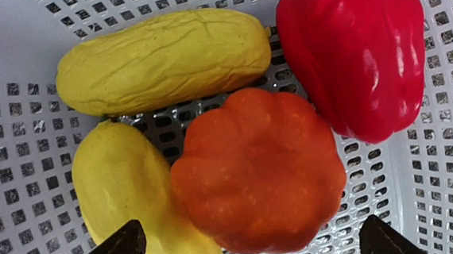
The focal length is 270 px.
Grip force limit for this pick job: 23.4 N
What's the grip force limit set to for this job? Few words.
23.4 N
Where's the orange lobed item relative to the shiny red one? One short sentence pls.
The orange lobed item is below and to the left of the shiny red one.
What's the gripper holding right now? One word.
Nothing
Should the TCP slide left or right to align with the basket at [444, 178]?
right
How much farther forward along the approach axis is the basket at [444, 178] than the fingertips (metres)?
0.034
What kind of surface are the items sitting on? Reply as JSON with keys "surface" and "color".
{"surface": "perforated plastic basket", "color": "white"}
